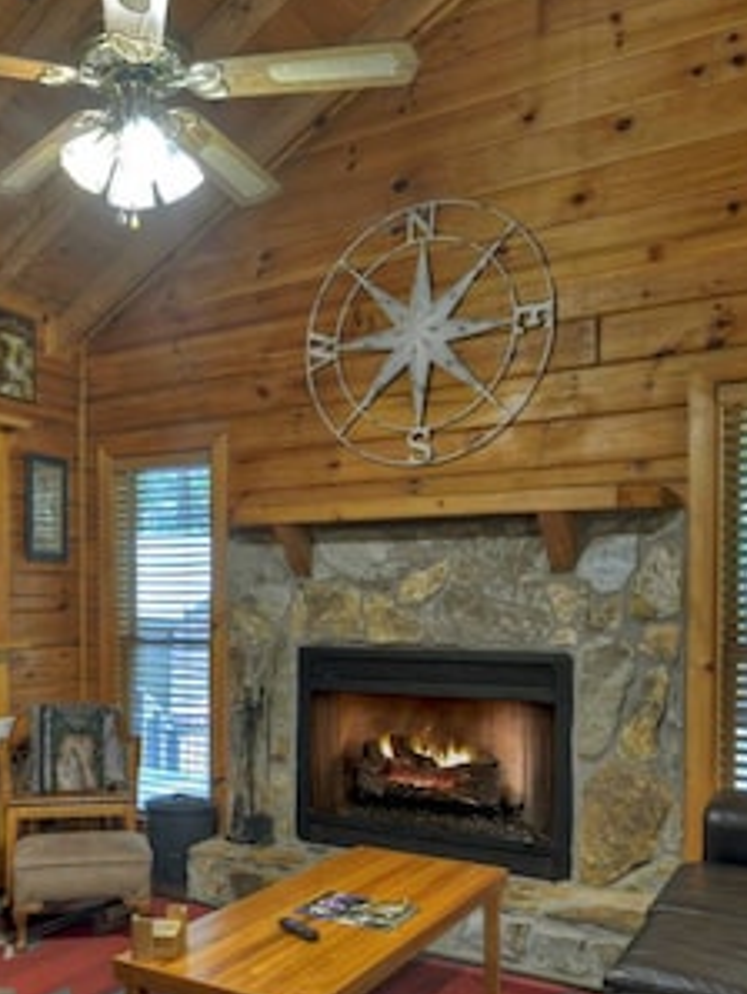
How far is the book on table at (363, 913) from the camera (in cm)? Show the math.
Opposite edges: (301, 906), (412, 915)
Real size ~ 30.7 cm
Size in the image = sqrt((412 - 301)**2 + (915 - 906)**2) = 111 px
Focal length ~ 970 px
Depth = focal length * real size / size in the image = 970 * 30.7 / 111 = 268.3 cm
